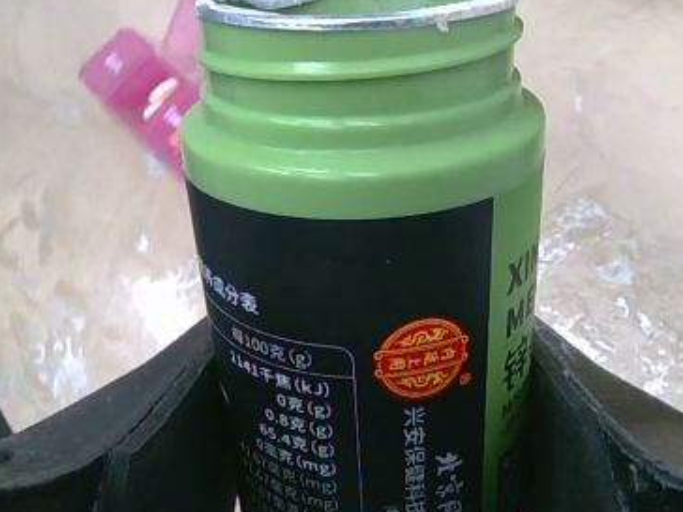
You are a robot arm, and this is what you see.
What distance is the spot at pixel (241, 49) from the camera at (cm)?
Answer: 8.1 centimeters, roughly.
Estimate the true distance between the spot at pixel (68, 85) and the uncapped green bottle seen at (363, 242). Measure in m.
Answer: It's about 0.402 meters.
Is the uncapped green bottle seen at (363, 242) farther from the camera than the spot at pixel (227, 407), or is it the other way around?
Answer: I think the spot at pixel (227, 407).
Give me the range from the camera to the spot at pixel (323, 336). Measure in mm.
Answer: Looks like 91 millimeters.
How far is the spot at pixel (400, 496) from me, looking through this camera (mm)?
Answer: The depth is 102 millimeters.
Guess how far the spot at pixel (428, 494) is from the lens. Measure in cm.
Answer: Roughly 10.3 centimeters.
